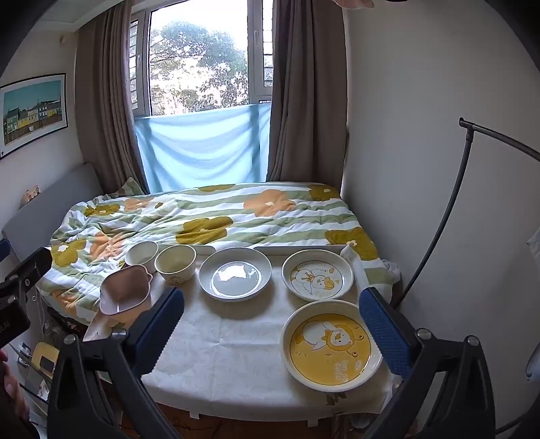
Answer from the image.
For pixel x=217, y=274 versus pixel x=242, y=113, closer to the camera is pixel x=217, y=274.
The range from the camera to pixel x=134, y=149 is 1.39 m.
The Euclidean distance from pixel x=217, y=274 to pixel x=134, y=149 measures 1.56 m.
